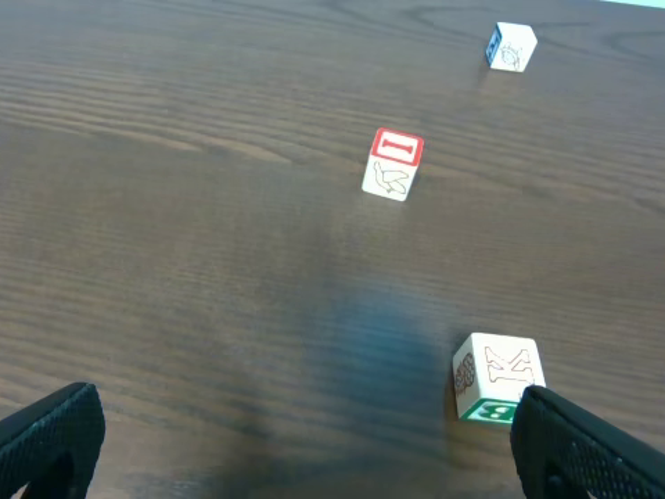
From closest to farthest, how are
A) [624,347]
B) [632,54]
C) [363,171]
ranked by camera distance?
[624,347], [363,171], [632,54]

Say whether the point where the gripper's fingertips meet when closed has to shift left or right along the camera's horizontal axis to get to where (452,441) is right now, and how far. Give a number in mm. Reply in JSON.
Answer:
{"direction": "right", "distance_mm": 62}

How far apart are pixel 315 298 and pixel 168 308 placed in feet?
0.256

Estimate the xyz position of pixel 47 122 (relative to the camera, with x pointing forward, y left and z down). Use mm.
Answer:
(306, 203, -91)

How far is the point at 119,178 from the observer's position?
0.926ft

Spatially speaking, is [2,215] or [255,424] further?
[2,215]

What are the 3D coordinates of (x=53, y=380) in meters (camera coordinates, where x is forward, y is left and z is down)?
(0.200, 0.130, 0.061)

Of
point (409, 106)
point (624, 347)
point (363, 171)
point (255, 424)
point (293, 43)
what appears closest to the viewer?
point (255, 424)

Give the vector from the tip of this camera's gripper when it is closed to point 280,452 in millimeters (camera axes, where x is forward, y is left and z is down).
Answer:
(101, 16, 55)

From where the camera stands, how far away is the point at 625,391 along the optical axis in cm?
23.5

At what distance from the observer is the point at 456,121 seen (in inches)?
14.22

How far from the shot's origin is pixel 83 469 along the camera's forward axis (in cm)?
8.6

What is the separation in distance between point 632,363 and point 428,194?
148 mm

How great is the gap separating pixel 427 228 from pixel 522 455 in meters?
0.202

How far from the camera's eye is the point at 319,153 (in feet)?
1.048

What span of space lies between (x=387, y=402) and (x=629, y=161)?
0.917ft

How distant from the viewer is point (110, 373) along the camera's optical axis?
0.677 feet

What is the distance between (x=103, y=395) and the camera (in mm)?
200

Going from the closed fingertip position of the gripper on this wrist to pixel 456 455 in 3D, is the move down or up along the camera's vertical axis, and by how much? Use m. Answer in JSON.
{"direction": "down", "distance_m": 0.059}

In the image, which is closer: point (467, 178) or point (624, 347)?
point (624, 347)

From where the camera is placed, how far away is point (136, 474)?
0.182 m

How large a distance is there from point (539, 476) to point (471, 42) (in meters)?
0.444

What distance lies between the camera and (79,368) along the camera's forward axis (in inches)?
8.10

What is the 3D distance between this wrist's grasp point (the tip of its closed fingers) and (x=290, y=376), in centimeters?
12.6

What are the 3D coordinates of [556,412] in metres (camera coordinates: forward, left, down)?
(0.083, -0.040, 0.029)

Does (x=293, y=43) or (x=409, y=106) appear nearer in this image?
(x=409, y=106)

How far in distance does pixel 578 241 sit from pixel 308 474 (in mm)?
220
